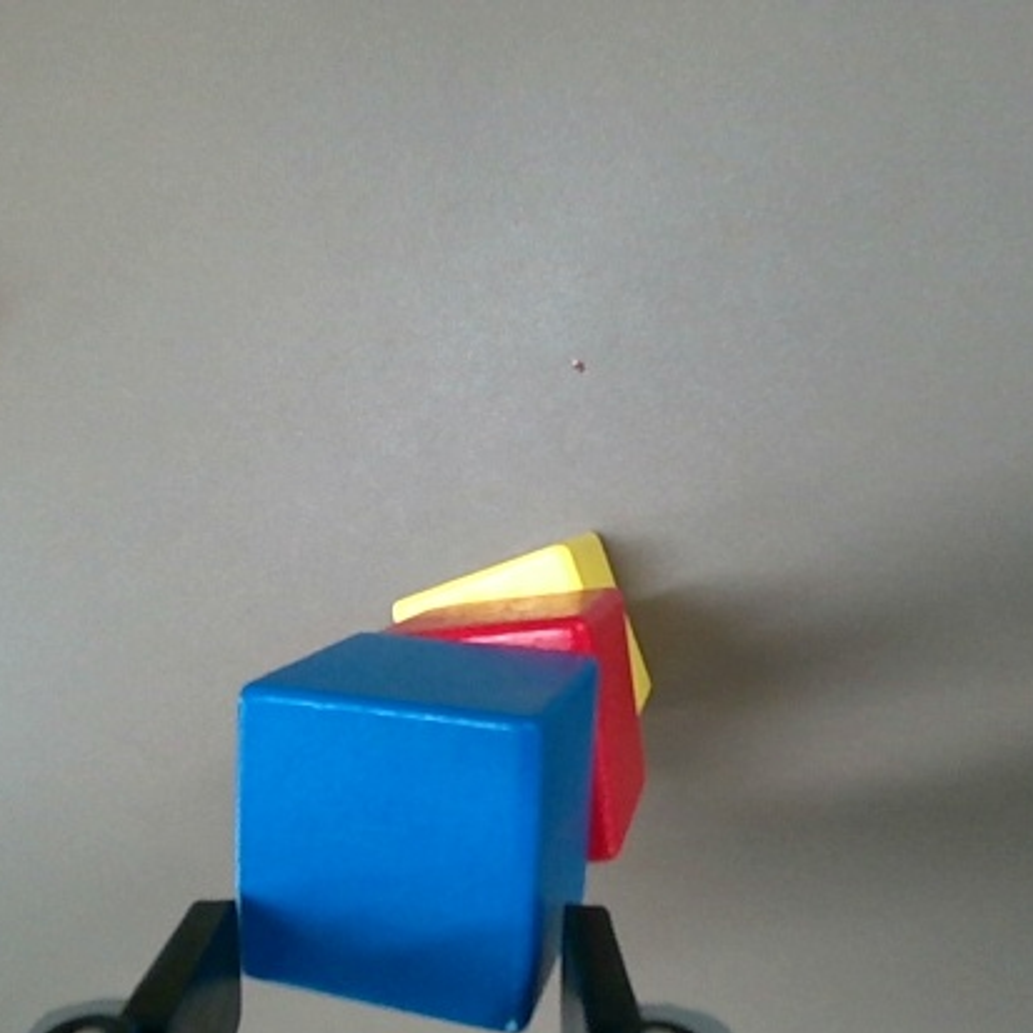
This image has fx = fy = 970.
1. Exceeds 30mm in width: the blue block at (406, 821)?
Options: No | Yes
Yes
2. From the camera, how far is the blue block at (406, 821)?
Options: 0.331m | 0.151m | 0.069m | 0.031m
0.151m
